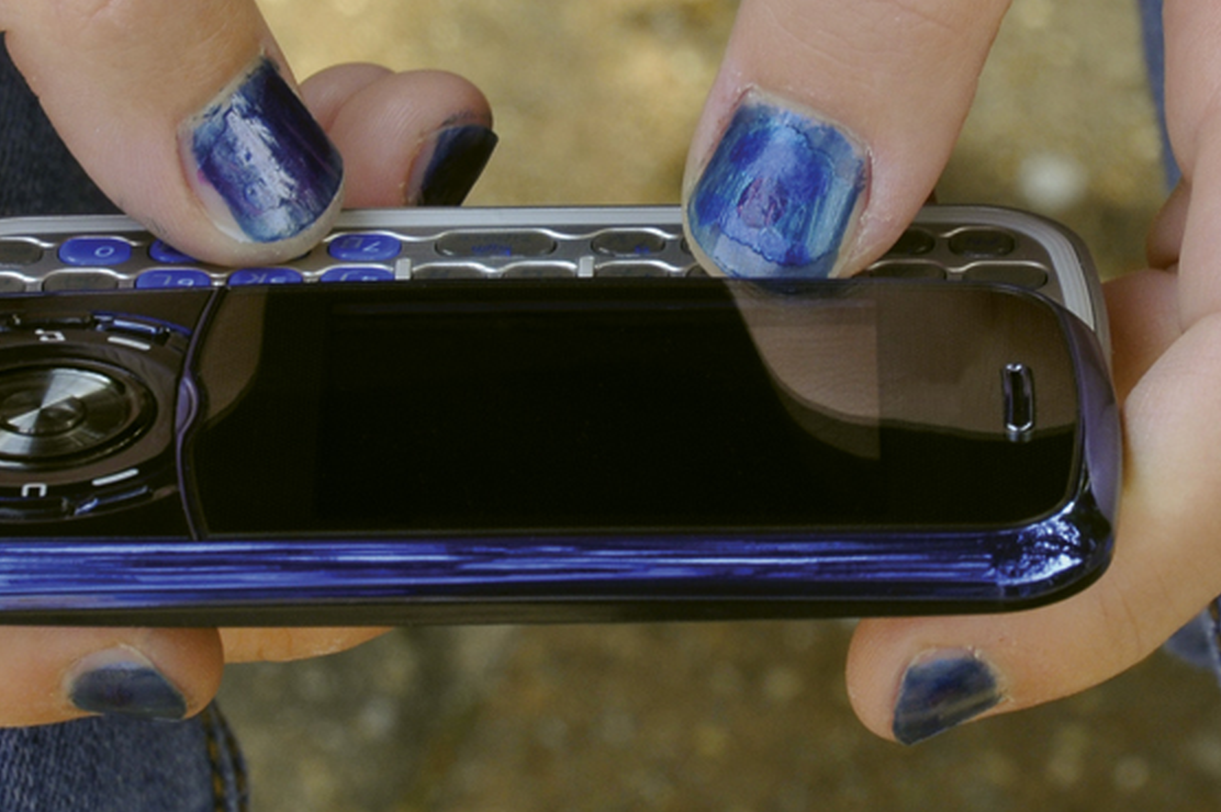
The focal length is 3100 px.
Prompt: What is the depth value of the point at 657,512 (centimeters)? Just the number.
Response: 25.9

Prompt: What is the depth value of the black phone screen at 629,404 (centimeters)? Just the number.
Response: 26.8

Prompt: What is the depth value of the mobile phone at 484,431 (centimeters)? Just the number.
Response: 26.7

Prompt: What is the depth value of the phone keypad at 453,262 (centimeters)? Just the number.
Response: 28.6

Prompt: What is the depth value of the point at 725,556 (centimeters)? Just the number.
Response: 25.5

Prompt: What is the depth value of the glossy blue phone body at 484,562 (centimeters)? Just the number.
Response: 25.6

